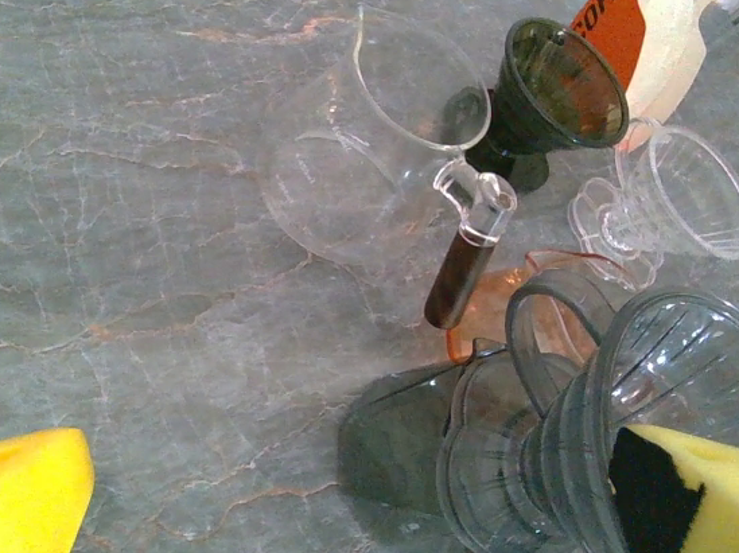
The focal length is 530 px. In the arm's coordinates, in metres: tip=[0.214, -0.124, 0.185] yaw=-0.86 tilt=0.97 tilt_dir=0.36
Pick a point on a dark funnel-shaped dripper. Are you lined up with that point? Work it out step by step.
Dark funnel-shaped dripper: at (557, 76)
Spot straight below the gripper: (180, 485)
Error right in the image ≈ 0.229 m
Error up in the image ≈ 0.279 m
Image right, in the arm's axes = (cos(yaw), sin(yaw)) = (cos(-0.86), sin(-0.86)) = (0.652, -0.758)
Image up, in the arm's axes = (-sin(yaw), cos(yaw)) = (0.758, 0.652)
Move = error right × image right + error up × image up = 0.229 × (0.652, -0.758) + 0.279 × (0.758, 0.652) = (0.361, 0.008) m
Goal = tip + move = (0.214, -0.124) + (0.361, 0.008) = (0.575, -0.116) m
Length of the move = √(0.361² + 0.008²) = 0.361 m
Lined up (within 0.02 m)? 0.361 ≥ 0.02, so no
